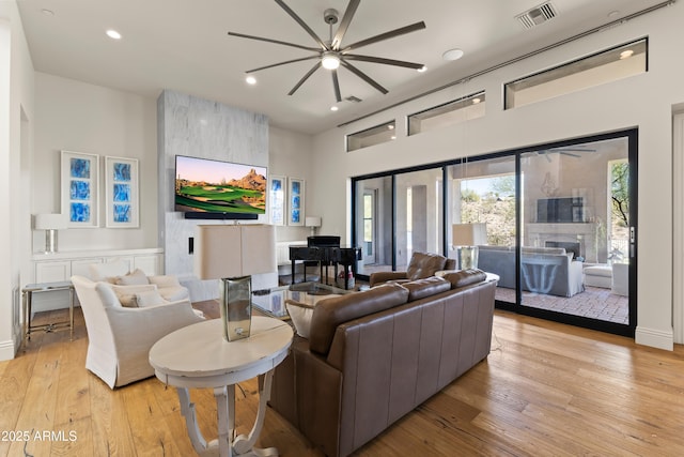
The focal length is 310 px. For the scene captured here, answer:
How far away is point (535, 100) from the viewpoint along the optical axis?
4098 millimetres

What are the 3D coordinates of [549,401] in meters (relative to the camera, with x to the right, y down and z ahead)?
(1.52, 1.27, 2.25)

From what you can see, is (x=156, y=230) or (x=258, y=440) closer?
(x=258, y=440)

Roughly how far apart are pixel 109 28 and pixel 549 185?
572 cm

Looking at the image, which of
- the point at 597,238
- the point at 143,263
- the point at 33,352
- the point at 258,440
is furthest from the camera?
the point at 143,263

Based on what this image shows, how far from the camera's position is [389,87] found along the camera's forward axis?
16.2ft

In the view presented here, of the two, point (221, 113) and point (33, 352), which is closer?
point (33, 352)

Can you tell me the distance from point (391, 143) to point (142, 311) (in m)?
4.76

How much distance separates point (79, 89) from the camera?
15.7 ft

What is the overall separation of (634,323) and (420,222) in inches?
129

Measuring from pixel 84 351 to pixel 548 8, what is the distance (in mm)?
5859

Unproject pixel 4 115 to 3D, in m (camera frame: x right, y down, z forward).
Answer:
(-3.26, -1.09, 2.97)

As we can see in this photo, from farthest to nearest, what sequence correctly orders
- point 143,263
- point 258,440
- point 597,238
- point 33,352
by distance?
point 143,263 → point 597,238 → point 33,352 → point 258,440

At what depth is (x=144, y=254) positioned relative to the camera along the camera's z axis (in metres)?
5.01

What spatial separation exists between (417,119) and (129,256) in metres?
5.34

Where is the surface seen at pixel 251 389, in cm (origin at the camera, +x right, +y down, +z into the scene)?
(-73, 129, 248)

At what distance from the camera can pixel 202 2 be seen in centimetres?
305

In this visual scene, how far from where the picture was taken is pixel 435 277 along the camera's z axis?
2510 millimetres

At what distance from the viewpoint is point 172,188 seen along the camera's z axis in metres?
5.16

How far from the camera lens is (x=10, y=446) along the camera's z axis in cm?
179

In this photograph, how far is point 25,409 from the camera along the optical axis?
2.15m

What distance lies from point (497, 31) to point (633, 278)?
316 cm

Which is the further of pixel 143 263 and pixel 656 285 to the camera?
pixel 143 263
